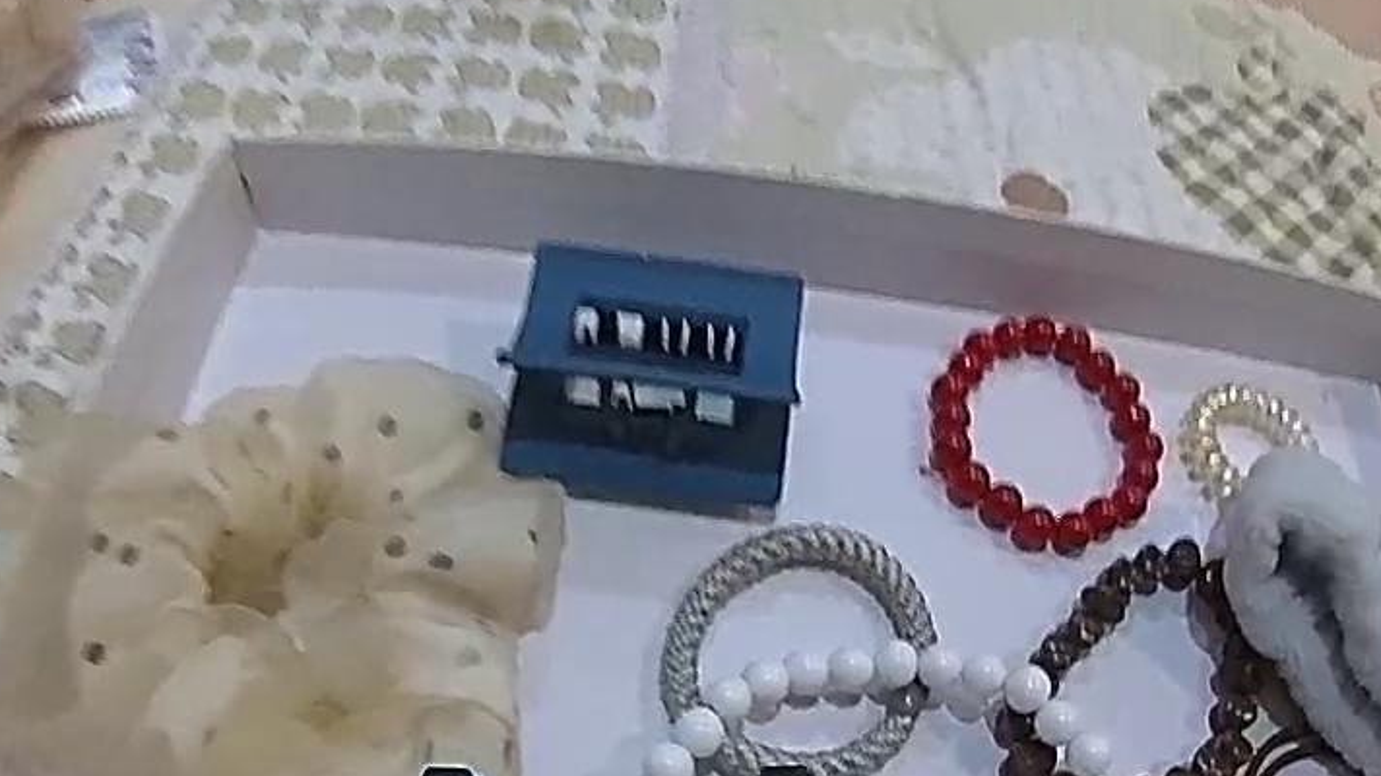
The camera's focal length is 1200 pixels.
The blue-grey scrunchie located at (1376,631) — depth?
21.8cm
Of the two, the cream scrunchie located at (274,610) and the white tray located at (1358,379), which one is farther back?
the white tray
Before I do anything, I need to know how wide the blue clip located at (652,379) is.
6.2cm
